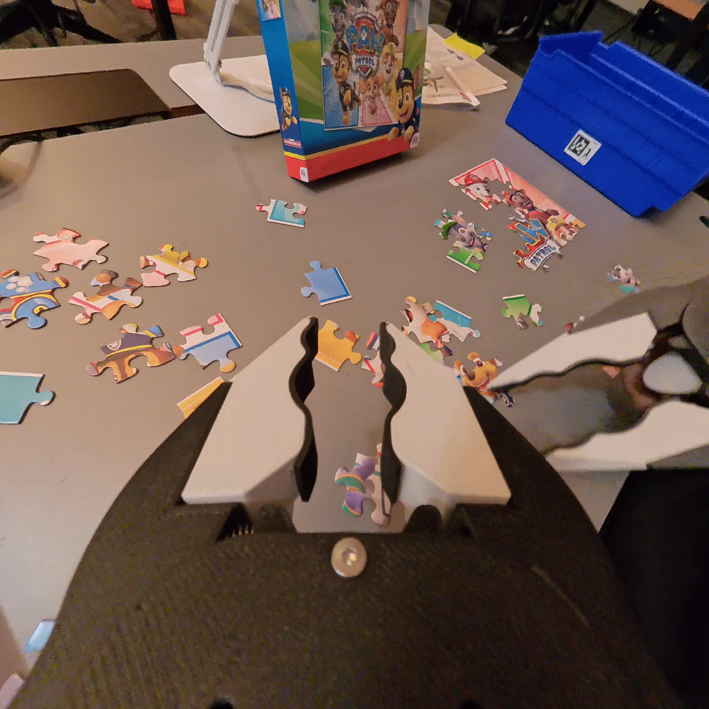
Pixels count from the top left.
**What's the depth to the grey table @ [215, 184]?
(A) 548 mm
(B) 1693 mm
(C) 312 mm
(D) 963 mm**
(C) 312 mm

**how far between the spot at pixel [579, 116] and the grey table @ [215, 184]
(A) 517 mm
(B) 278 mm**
(A) 517 mm

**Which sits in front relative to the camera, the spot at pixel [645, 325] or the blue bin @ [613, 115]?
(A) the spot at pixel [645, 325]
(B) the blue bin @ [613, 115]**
(A) the spot at pixel [645, 325]

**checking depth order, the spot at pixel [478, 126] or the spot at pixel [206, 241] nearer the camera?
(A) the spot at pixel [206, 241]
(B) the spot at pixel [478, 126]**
(A) the spot at pixel [206, 241]

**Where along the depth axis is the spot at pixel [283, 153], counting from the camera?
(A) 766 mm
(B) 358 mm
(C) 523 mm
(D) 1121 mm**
(B) 358 mm

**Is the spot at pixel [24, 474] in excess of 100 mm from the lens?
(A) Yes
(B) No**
(A) Yes

